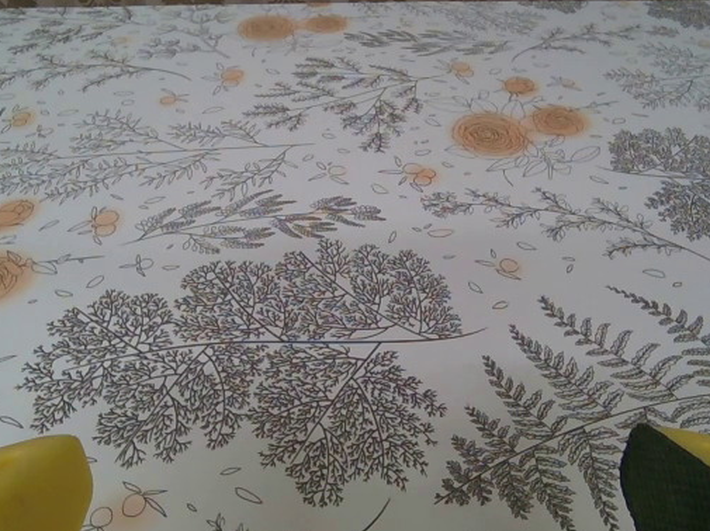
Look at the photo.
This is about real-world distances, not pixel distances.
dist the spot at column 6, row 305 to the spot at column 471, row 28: 325 mm
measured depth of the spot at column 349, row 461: 171 mm
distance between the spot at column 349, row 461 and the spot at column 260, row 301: 72 mm
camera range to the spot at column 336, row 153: 277 mm
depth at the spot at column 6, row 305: 210 mm
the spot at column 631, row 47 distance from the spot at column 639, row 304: 228 mm
